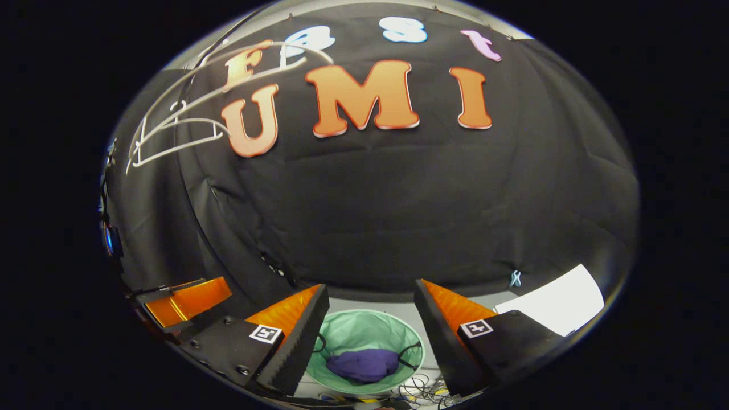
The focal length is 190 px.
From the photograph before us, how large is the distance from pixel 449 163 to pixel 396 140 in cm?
22.7

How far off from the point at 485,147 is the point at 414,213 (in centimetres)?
44.0

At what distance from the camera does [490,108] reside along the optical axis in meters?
0.503

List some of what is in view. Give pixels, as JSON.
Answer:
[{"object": "hamper", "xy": [364, 327]}, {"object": "white sheet", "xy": [561, 301]}]

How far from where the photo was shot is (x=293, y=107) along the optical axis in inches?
20.30

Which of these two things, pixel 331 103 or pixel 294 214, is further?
pixel 294 214

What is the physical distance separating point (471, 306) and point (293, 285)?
1.264 meters

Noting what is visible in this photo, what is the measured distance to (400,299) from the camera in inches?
41.50

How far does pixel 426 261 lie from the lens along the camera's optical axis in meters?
0.853

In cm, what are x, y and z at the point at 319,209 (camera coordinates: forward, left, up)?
(71.9, 19.0, 0.0)

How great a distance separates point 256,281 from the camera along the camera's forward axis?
33.42 inches

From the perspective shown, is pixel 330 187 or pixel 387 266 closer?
pixel 330 187

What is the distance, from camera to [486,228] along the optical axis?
2.468 feet

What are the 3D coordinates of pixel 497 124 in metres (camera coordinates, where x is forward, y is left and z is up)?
(0.531, -0.545, 0.398)

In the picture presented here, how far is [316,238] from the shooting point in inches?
31.17

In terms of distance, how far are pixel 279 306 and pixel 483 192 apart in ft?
2.691

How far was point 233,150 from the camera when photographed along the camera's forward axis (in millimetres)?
553

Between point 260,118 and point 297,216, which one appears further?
point 297,216
